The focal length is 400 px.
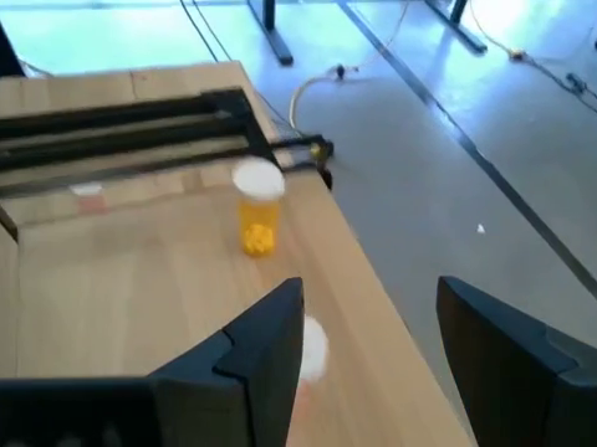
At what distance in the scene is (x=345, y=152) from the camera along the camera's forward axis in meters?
1.809

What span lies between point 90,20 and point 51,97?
2068mm

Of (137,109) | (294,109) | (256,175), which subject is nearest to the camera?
(256,175)

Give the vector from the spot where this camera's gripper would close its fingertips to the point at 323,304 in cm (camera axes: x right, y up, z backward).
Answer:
(-0.6, -3.0, -13.1)

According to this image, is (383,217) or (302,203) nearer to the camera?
(302,203)

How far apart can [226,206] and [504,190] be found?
1779 mm

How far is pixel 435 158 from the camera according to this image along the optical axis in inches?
72.38

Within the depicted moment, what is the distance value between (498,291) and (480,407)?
152.0 centimetres

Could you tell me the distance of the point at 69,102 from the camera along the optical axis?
21.90 inches

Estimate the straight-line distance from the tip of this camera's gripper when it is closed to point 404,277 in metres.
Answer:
1.369

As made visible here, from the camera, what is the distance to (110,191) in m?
0.277

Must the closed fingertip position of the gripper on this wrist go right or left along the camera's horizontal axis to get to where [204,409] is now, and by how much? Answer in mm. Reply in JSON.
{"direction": "left", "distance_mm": 32}

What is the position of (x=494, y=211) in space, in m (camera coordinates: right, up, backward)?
(0.849, 0.051, -1.661)

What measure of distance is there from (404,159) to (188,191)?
165.2cm

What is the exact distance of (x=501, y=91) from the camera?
2276 mm

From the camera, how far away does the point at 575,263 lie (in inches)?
59.89

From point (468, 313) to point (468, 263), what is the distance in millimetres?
1528

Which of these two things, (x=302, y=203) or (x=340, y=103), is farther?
(x=340, y=103)

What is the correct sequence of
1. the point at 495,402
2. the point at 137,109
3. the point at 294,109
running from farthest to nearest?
the point at 294,109 > the point at 137,109 > the point at 495,402

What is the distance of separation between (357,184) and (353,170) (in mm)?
79

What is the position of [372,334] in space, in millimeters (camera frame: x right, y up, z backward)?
(43, -64, -228)

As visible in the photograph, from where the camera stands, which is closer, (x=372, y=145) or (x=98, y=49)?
(x=372, y=145)

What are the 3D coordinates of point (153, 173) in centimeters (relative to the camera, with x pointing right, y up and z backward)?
(-10.0, 3.5, -29.1)

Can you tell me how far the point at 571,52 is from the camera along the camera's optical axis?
267.7 cm

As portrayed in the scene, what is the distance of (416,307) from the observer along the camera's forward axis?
1.344 m

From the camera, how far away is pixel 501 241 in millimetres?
1561

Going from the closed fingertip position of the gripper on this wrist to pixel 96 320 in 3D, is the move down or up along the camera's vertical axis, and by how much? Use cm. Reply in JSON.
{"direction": "down", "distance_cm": 3.3}
